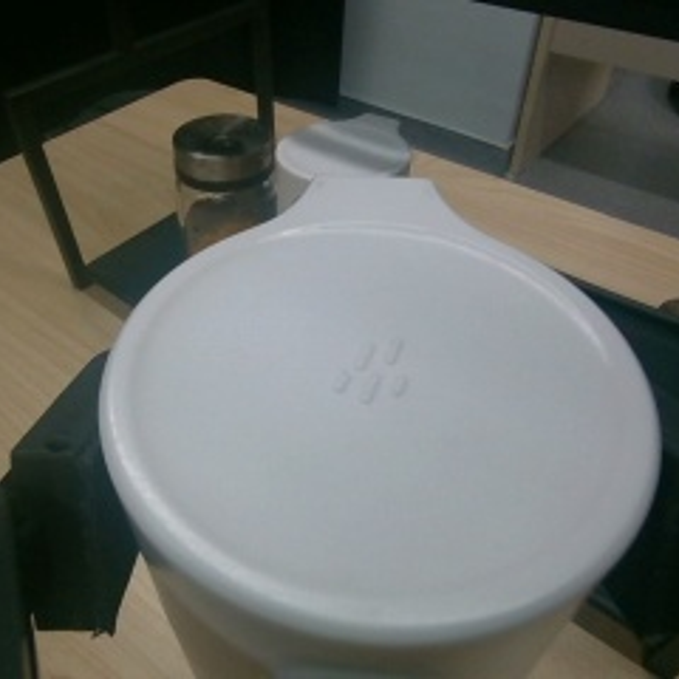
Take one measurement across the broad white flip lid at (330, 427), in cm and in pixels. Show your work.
Real size ≈ 6.5 cm
Edges: (100, 427), (657, 427)
Size in the image = 657 − 100 = 557 px
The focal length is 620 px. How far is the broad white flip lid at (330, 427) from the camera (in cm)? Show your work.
Depth = focal length × real size ÷ size in the image = 620 × 6.5 ÷ 557 = 7.2 cm
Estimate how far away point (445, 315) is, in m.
0.084
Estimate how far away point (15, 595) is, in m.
0.055
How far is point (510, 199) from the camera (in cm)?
56.1
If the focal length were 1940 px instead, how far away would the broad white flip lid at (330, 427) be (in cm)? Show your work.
Depth = focal length × real size ÷ size in the image = 1940 × 6.5 ÷ 557 = 22.6 cm
